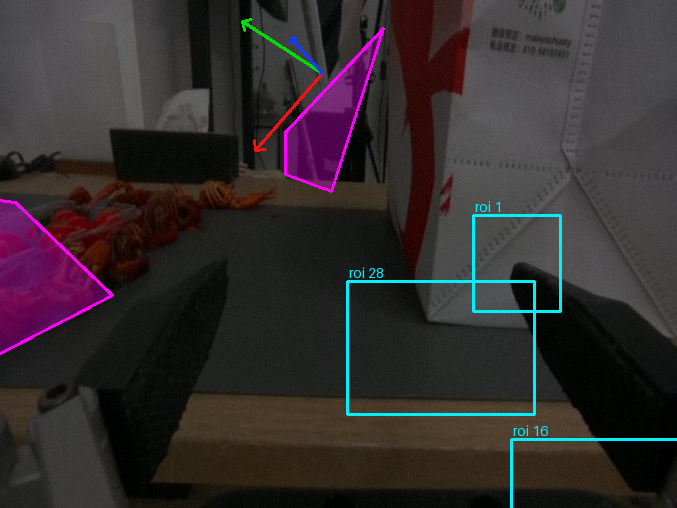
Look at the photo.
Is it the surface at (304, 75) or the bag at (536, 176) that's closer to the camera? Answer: The bag at (536, 176) is nearer.
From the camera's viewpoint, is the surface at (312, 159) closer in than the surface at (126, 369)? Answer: No.
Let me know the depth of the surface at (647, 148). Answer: Depth: 23.5 cm.
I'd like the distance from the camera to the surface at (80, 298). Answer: Close to 25.2 cm.
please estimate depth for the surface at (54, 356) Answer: Looks like 22.1 cm.
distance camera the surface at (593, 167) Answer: Close to 24.3 cm.
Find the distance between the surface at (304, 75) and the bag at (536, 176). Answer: Somewhere around 265.2 cm.
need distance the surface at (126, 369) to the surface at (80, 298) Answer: Close to 23.3 cm.
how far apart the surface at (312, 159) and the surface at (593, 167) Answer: Just about 248.8 cm.
